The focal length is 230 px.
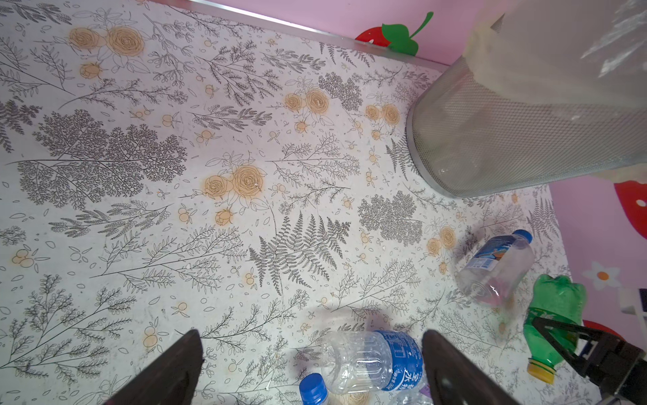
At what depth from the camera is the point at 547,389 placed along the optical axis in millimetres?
427

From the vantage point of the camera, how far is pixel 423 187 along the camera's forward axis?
41.1 cm

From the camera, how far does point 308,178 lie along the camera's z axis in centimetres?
33.9

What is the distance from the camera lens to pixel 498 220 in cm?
46.2

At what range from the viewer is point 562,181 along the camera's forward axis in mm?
567

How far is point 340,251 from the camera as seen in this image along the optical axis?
33.6cm

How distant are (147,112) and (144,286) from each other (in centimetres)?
19.7

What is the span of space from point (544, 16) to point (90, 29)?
492mm

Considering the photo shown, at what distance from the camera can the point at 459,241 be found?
0.418m

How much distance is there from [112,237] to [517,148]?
0.496 metres

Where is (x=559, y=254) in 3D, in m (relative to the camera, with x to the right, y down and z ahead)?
(0.553, 0.094, 0.512)

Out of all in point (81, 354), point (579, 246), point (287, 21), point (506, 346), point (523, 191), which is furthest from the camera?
point (579, 246)

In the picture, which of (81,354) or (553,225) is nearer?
(81,354)

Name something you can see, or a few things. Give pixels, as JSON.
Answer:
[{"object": "grey mesh bin", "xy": [525, 133]}]

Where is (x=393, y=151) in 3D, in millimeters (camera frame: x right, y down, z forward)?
(138, -97, 402)

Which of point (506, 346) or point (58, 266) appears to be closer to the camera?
point (58, 266)

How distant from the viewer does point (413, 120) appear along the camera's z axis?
1.336ft

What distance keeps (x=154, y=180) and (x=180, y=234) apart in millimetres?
68
